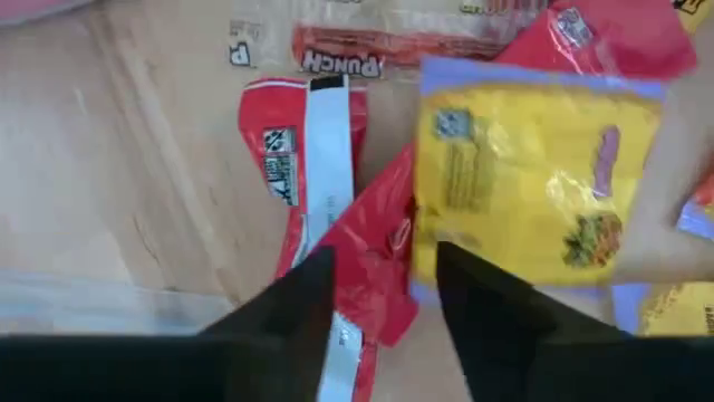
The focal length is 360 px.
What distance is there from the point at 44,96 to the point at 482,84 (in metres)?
0.161

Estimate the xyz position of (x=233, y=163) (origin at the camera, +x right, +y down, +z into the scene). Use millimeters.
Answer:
(-45, -14, 134)

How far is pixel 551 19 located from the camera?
0.103 metres

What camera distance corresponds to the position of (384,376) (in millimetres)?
133

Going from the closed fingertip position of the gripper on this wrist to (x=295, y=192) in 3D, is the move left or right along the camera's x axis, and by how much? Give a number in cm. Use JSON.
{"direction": "left", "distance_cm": 2.9}

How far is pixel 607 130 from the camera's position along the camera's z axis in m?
0.100

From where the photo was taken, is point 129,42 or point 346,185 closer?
point 346,185

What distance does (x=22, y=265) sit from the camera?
147 mm

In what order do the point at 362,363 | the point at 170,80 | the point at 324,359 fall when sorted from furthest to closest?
the point at 170,80 > the point at 362,363 > the point at 324,359

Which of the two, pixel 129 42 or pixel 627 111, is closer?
pixel 627 111

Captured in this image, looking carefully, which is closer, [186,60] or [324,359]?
[324,359]

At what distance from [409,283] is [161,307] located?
10.0 centimetres

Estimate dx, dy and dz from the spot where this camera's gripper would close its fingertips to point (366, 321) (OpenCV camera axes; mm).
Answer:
(-8, 17, -3)

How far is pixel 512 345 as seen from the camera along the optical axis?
0.066 m

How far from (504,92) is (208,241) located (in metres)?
0.113

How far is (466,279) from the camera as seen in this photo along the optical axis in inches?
3.30

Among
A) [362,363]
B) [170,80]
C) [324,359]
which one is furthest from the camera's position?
[170,80]

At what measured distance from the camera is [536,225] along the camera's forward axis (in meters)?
0.103

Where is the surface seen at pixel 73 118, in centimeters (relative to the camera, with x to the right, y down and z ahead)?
(-11.0, -3.2, 13.9)

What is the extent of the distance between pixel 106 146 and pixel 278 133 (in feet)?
0.251

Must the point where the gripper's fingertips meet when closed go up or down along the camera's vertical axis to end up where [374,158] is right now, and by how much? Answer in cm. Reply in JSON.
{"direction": "up", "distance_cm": 3.3}

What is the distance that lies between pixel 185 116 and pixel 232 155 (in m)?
0.023

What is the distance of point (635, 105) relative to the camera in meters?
0.100

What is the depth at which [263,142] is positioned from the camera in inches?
4.48

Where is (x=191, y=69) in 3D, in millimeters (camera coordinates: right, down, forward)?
(-61, -48, 132)

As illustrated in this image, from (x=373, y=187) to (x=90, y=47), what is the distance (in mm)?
124

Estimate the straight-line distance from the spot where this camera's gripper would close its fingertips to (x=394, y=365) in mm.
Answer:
47
